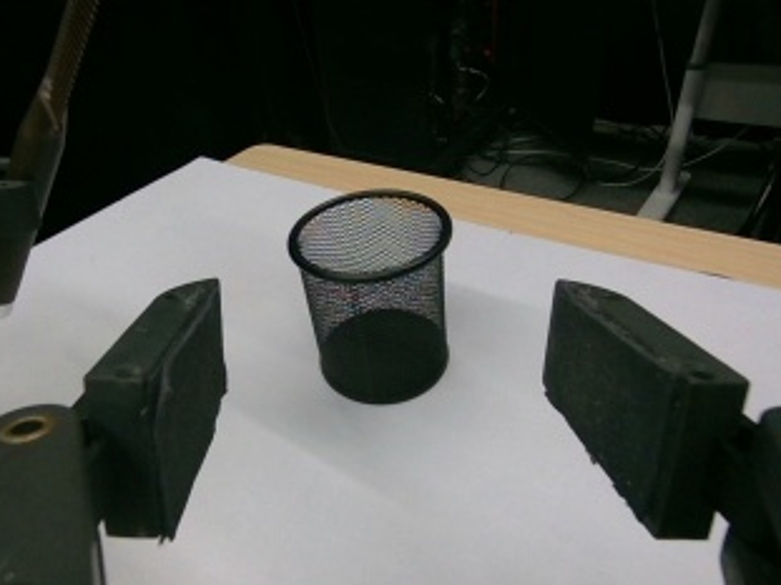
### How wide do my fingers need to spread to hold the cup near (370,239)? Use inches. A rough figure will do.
About 3 inches.

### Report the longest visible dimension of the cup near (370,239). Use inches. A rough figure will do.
Roughly 5 inches at its longest.

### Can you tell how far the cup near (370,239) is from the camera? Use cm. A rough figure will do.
Approximately 34 centimeters.

